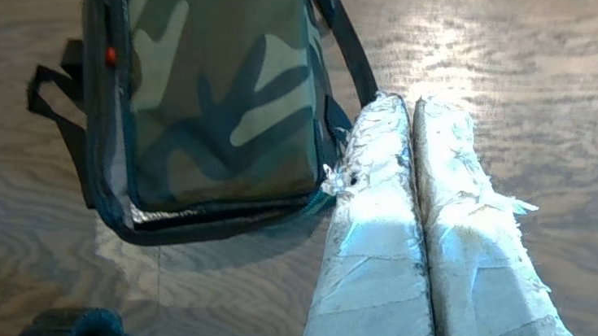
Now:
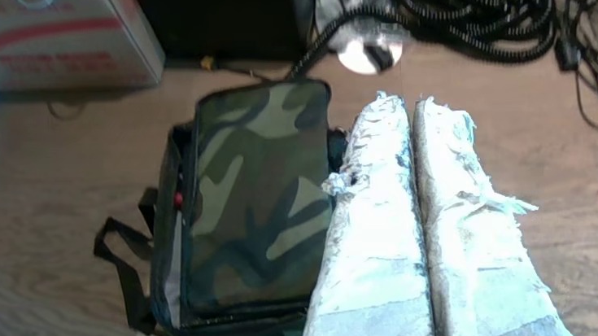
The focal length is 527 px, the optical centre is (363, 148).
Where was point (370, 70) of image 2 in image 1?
out of view
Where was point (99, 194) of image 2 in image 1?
[21, 32]
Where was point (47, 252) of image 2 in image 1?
out of view
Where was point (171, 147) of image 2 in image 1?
out of view
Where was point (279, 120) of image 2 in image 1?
out of view
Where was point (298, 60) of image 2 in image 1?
out of view
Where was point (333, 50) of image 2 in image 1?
out of view
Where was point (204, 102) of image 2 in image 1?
out of view
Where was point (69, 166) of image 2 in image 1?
out of view
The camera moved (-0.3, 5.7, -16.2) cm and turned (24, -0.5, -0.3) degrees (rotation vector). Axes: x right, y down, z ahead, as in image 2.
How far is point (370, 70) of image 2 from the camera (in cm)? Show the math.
In image 1: out of view, so can't triangulate
Estimated depth: about 89.3 cm
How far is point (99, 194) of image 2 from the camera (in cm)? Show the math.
In image 1: (21, 32)
Lens distortion: small
Without the rotation = (21, 32) rotated by (-24, 0.5, 0.3) degrees = (29, 254)
Disparity in x = 29 - 99 = -70 px
Pixels from centre = 29 - 363 = -334 px
Depth = (focal length * move right - pixels from centre * move ahead) / disparity = (527 * (-0.3) - (-334) * (-16.2)) / (-70) = (-158.1 - 5410.8) / (-70) = -5568.9 / (-70) = 79.6 cm
